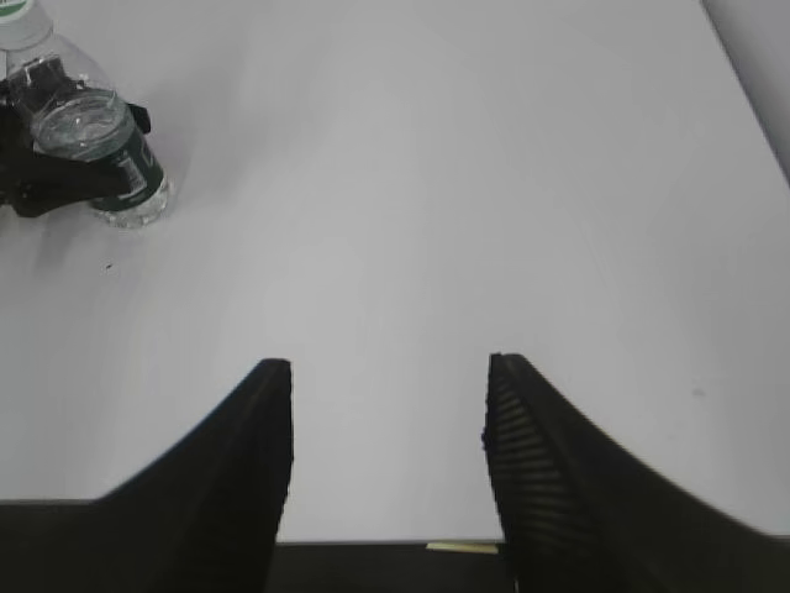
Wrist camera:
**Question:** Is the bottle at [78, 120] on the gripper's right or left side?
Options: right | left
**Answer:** left

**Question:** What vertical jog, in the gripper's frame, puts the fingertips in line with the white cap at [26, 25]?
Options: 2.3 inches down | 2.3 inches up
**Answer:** 2.3 inches up

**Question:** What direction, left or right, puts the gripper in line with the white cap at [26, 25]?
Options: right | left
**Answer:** left

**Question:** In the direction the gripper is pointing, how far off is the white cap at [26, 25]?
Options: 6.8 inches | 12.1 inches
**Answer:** 12.1 inches

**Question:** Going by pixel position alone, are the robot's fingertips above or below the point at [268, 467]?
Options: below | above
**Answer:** above

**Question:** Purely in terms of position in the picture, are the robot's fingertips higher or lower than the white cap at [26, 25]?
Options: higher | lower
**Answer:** lower

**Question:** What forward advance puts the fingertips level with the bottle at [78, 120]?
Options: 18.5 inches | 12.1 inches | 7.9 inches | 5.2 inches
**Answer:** 12.1 inches

